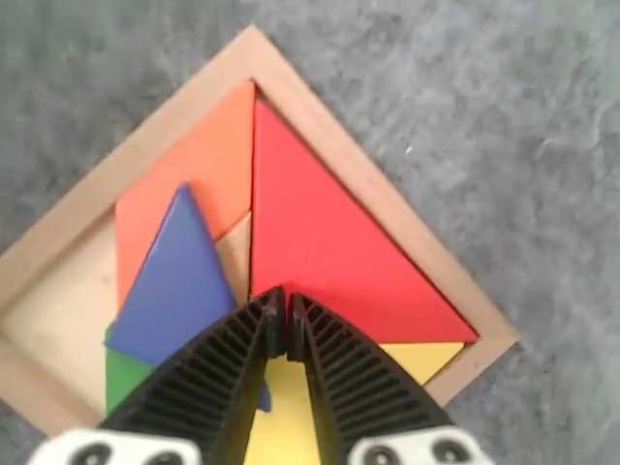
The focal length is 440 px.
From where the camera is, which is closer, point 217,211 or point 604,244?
point 217,211

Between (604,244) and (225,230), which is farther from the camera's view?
(604,244)

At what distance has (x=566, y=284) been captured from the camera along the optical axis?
14.5 centimetres

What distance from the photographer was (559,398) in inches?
5.96

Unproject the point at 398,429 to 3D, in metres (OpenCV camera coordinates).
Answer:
(0.014, 0.036, 0.079)

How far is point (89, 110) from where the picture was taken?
0.394 feet

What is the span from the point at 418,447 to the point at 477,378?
83 millimetres

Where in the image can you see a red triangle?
(320, 242)

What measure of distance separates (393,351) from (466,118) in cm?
7.4

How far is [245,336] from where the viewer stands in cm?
10.5

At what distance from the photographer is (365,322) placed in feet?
0.425

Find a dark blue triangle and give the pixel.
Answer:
(174, 282)

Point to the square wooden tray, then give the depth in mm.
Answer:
(320, 108), 120 mm

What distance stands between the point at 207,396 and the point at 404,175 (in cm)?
8.4

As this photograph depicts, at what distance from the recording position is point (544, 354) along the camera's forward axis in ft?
0.486

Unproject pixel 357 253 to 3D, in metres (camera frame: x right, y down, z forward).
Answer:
(0.011, 0.006, 0.126)

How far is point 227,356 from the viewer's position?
99 millimetres

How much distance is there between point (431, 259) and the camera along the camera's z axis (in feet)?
0.424

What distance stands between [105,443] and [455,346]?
0.325 feet
